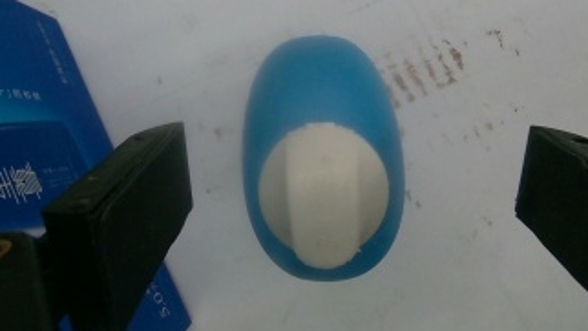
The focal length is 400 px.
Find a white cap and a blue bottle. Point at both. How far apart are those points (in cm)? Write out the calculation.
White cap: pixel (324, 176), depth ≈ 9.3 cm
Blue bottle: pixel (322, 138), depth ≈ 10.0 cm
Difference in the image plane ≈ 0.9 cm
Depth difference = 10.0 − 9.3 = 0.7 cm
Distance = √(difference in the image plane² + depth difference²) = √(0.9² + 0.7²) = 1.1 cm
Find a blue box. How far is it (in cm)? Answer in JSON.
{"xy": [15, 130], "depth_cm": 20.2}
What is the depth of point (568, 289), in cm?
28.2
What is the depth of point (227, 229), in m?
0.288
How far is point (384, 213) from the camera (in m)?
0.099
